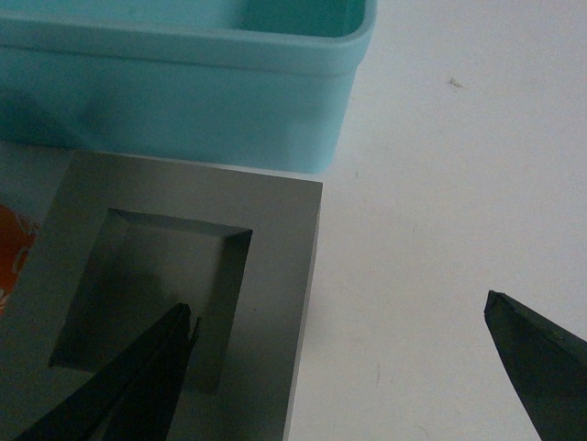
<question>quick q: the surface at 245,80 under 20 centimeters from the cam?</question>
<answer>yes</answer>
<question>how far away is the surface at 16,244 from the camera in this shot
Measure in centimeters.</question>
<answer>The surface at 16,244 sits about 14.9 centimeters away.</answer>
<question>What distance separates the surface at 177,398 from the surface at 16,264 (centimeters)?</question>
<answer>Around 10.8 centimeters, point to point.</answer>
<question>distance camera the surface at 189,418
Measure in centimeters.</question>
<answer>9.8 centimeters, roughly.</answer>
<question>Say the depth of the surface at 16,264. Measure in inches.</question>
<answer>5.9 inches from the camera.</answer>
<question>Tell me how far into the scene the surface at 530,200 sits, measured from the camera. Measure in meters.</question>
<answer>The surface at 530,200 sits about 0.208 meters away.</answer>
